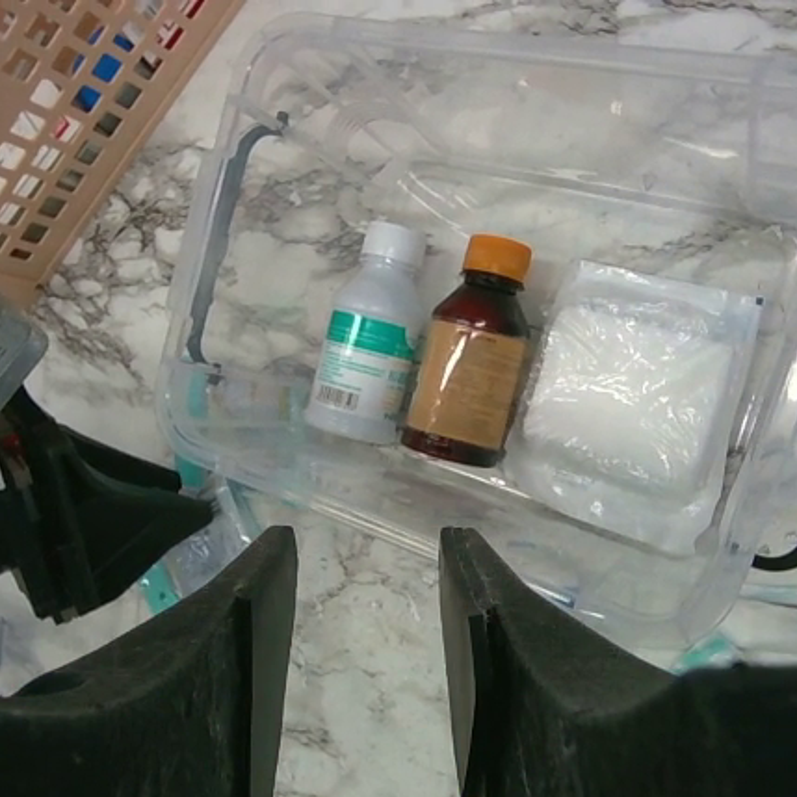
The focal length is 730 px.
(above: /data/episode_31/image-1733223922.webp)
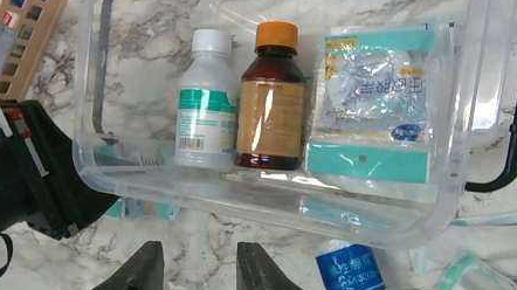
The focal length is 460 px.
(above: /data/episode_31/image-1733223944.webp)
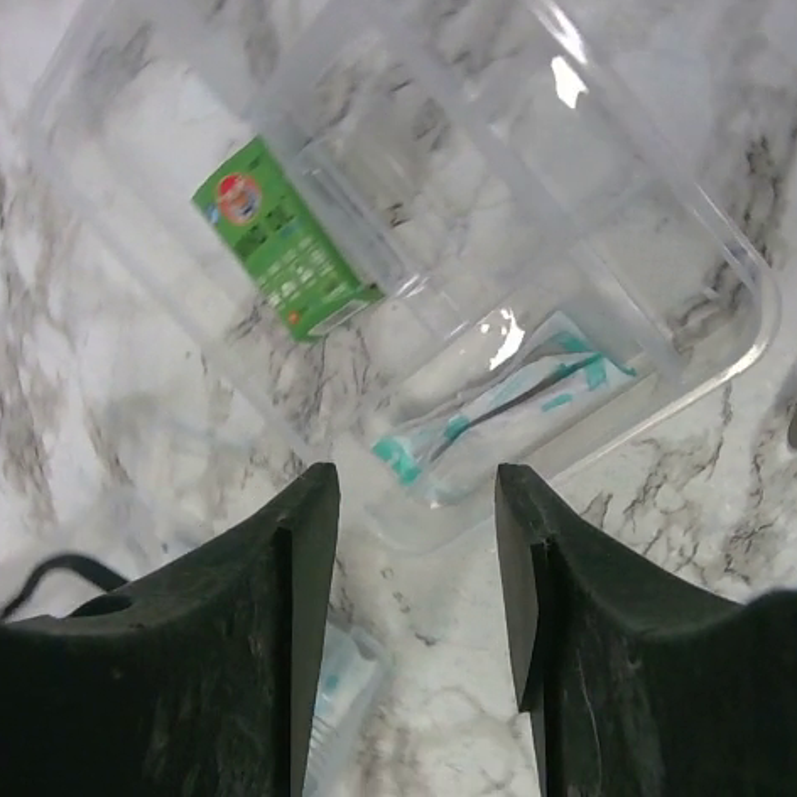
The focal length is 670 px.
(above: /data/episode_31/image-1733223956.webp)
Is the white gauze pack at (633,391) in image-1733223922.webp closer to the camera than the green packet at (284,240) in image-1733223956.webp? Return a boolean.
False

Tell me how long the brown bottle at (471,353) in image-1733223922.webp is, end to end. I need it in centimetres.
9.8 centimetres.

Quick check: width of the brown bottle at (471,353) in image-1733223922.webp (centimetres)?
4.5 centimetres.

